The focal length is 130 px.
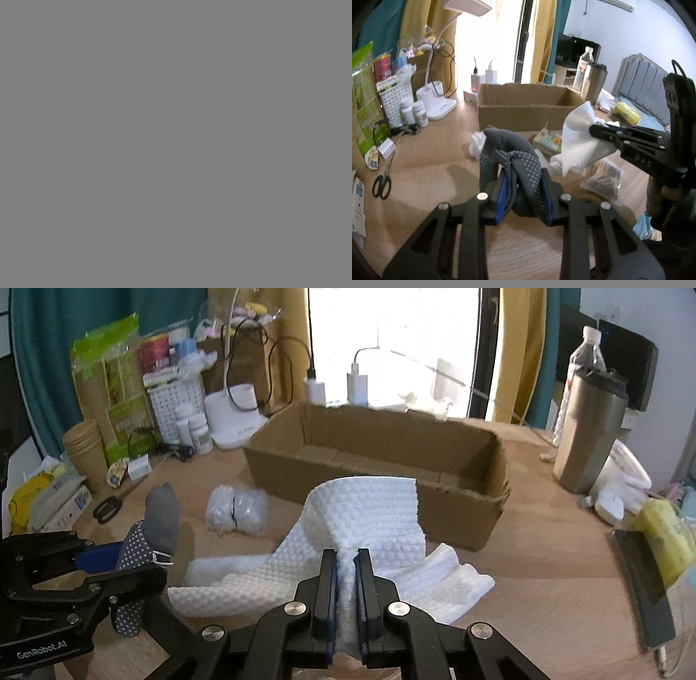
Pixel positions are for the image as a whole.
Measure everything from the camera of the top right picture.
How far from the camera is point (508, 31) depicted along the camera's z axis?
109.1cm

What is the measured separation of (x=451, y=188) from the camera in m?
0.170

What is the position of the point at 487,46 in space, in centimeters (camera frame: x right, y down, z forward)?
(-39.1, -100.4, 113.2)

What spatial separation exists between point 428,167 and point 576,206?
0.233m

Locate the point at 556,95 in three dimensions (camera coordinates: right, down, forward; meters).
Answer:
(0.100, -0.132, 0.372)

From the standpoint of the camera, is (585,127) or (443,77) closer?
(585,127)

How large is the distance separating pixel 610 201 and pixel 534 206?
164 millimetres

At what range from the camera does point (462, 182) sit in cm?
18.3

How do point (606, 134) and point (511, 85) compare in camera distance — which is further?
point (511, 85)

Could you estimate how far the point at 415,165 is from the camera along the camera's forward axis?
0.181 m

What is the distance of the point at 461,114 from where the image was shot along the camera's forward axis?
0.314 meters

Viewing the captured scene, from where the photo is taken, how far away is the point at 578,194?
190mm

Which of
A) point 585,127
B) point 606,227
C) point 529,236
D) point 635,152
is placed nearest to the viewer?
point 606,227

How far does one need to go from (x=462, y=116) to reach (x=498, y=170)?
0.797 ft

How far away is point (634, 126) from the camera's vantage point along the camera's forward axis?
0.151 meters

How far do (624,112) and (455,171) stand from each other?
0.573 metres

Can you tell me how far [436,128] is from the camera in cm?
26.4

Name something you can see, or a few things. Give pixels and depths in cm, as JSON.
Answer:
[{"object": "towel", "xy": [577, 138], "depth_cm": 17.5}]
